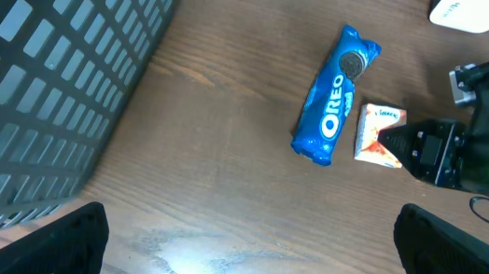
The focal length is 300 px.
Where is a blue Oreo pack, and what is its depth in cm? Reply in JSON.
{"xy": [328, 102], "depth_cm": 38.6}
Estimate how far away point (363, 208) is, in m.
0.380
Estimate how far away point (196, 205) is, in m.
0.381
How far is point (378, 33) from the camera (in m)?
0.446
